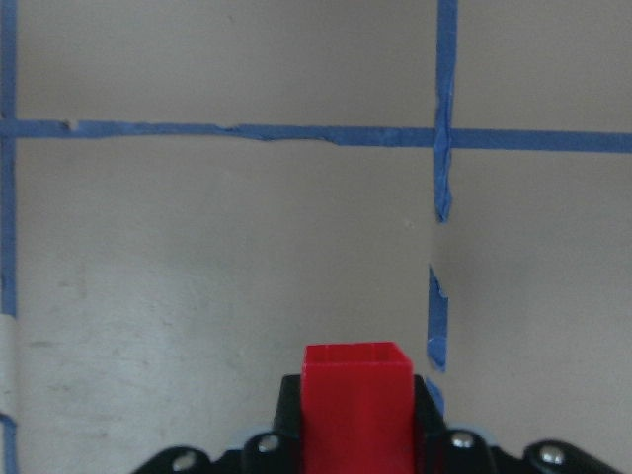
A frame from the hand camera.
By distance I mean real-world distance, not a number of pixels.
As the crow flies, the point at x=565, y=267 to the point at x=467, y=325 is six centimetres.
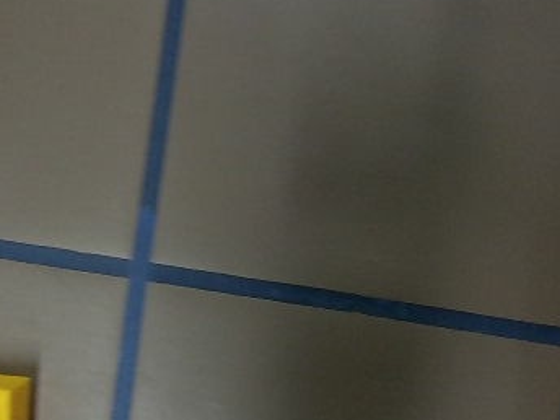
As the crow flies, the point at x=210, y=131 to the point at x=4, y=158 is eleven centimetres.
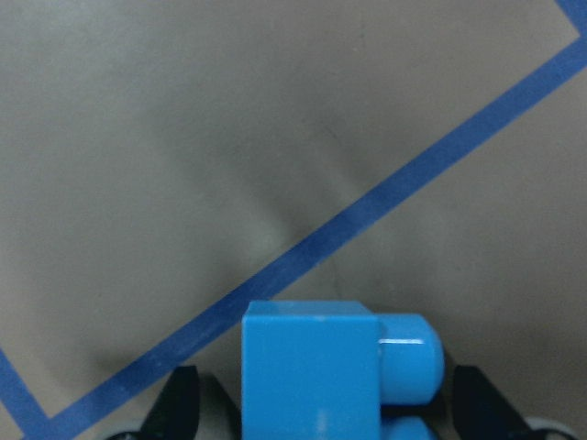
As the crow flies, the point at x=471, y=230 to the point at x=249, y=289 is eight centimetres.
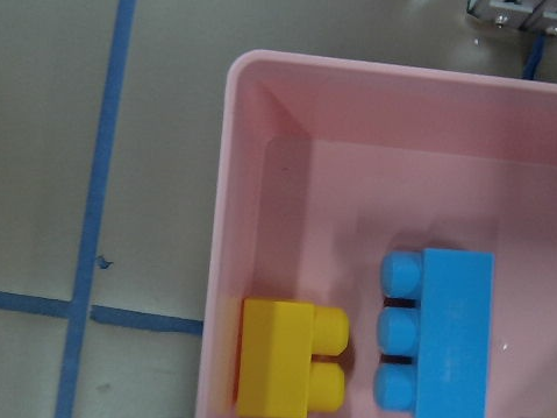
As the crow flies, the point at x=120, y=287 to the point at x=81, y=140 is nine centimetres.
